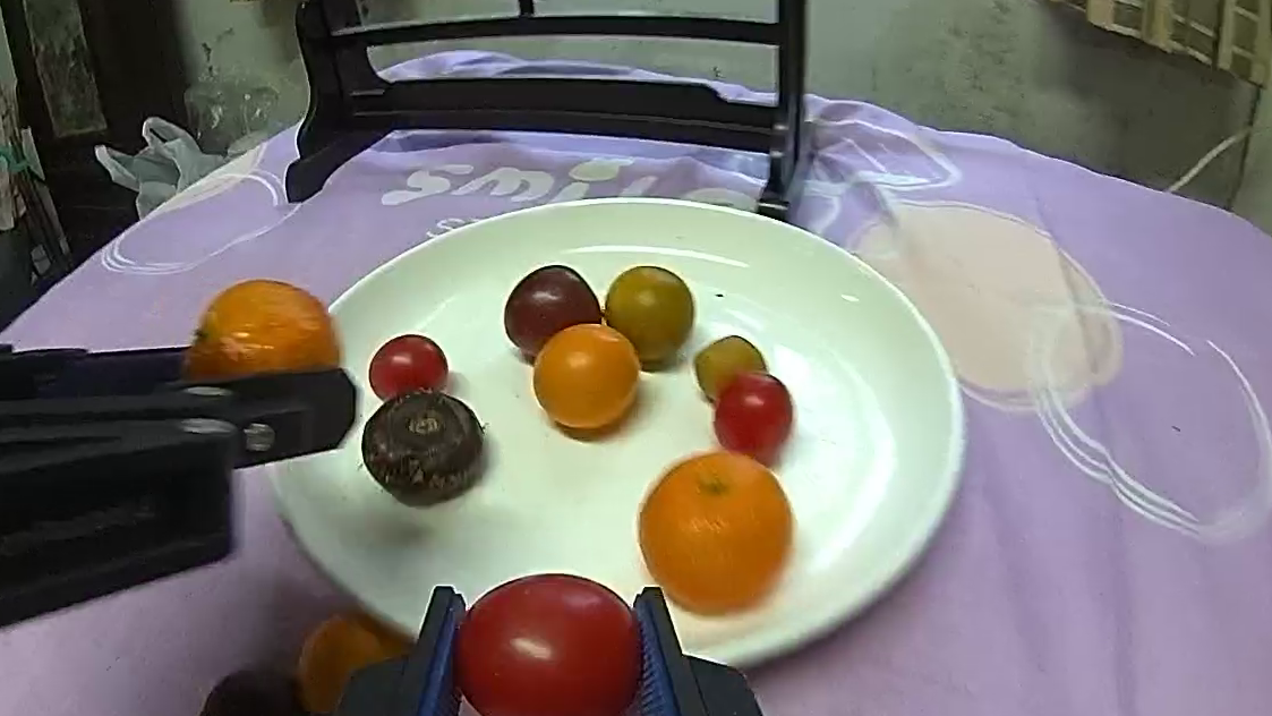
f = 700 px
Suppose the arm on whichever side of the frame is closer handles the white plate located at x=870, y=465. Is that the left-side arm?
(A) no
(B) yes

A

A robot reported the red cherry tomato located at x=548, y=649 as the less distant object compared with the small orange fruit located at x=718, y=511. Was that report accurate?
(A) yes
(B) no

A

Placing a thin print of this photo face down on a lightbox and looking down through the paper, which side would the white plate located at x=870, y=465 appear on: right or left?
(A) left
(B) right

A

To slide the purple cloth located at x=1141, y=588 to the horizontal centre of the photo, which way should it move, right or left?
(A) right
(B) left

B

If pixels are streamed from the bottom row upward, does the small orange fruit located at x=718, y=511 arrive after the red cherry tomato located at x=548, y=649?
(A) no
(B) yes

B

